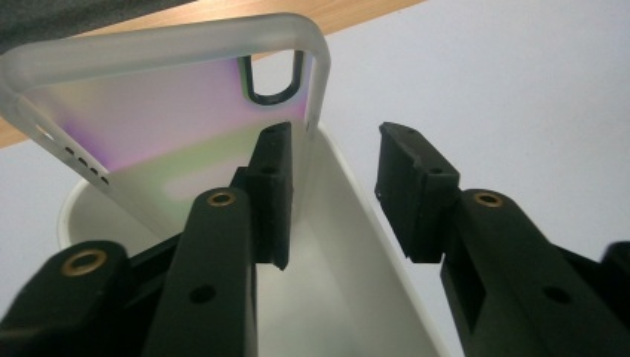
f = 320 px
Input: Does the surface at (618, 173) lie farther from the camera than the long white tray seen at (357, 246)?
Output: yes
